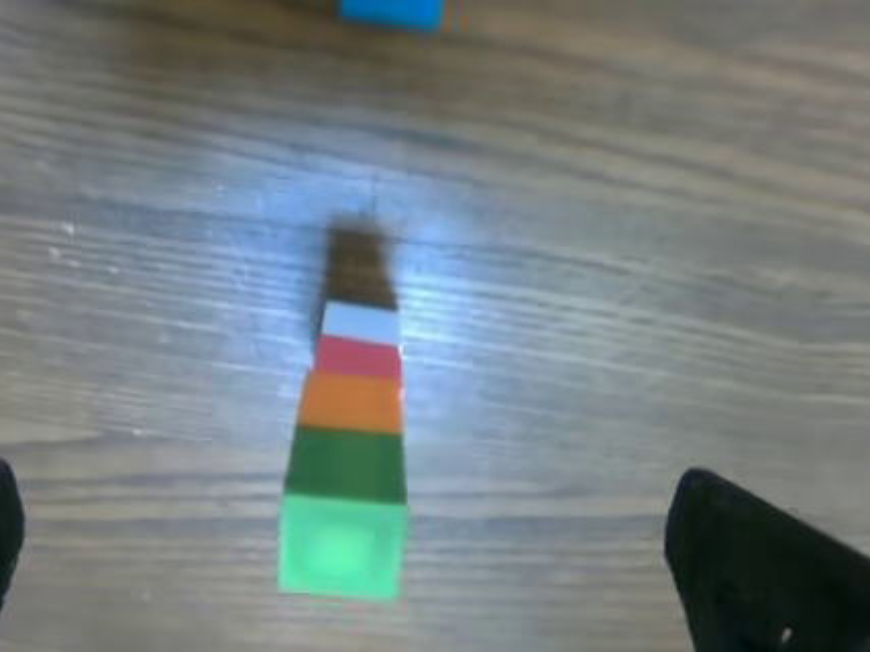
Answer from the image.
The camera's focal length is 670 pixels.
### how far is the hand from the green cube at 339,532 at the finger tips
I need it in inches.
~1.7in.

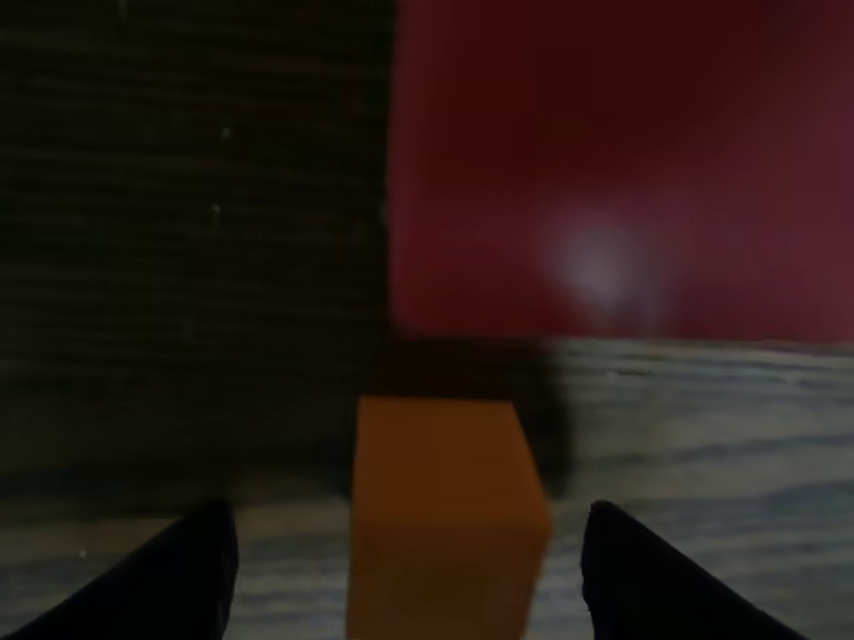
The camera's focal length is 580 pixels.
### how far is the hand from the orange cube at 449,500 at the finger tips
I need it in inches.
~1.0in.

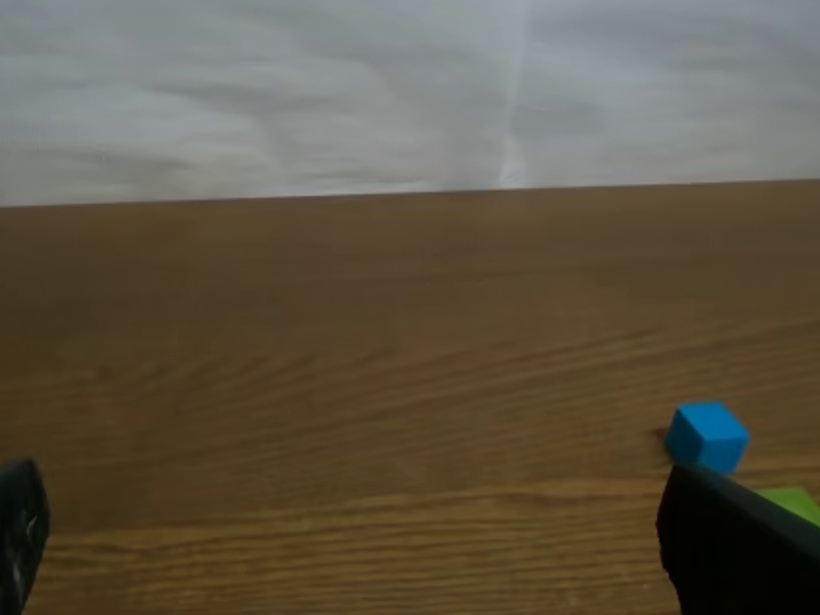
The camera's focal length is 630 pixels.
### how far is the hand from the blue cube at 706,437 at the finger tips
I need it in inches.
~11.5in.

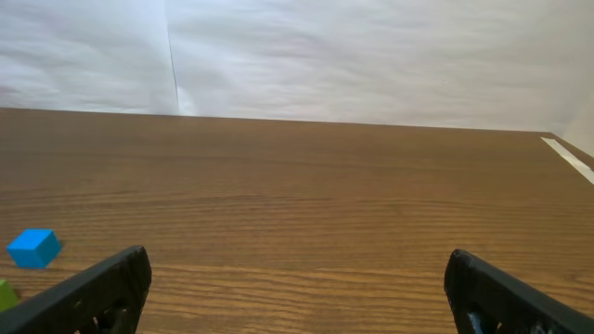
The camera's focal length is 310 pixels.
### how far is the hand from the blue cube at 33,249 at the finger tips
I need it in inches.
~12.4in.

